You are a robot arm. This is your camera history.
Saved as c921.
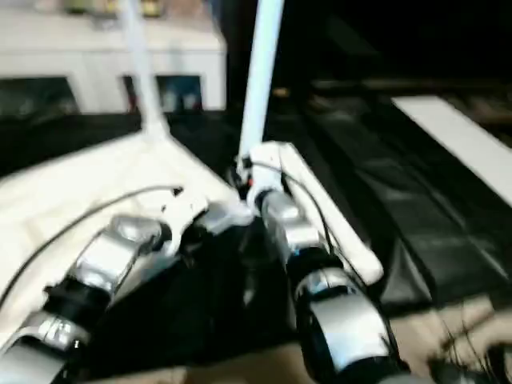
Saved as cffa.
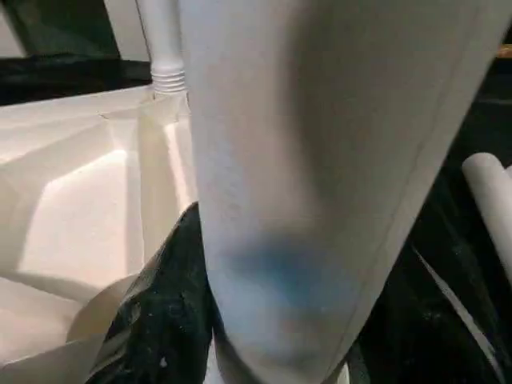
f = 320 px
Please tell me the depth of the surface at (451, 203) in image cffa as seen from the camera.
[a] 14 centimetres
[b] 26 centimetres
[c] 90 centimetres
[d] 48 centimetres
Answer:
b
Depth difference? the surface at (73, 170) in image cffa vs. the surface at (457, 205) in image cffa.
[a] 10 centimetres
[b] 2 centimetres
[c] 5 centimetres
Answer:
c
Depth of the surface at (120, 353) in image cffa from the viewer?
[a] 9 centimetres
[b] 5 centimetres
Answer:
b
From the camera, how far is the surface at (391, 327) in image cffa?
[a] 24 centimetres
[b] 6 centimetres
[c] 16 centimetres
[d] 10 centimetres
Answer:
b
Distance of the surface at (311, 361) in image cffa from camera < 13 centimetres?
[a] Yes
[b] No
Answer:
a
